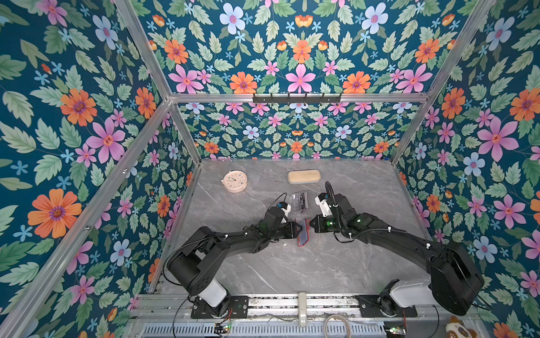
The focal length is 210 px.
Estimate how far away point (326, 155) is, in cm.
124.9
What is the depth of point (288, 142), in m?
1.17
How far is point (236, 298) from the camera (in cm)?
78.0
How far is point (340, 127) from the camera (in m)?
1.10
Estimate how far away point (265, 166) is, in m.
1.21
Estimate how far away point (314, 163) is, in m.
1.23
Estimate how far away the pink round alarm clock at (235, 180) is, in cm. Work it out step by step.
Physical size ≈ 12.6 cm
Edges: (229, 190), (241, 171)
Apparent size = sqrt((241 - 229)^2 + (190 - 171)^2) = 22 px
Depth = focal length * physical size / apparent size = 210 * 12.6 / 22 = 120.3 cm
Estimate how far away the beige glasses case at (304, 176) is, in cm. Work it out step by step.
Physical size ≈ 17.7 cm
Edges: (287, 176), (320, 176)
Apparent size = 320 - 287 = 33 px
Depth = focal length * physical size / apparent size = 210 * 17.7 / 33 = 112.6 cm
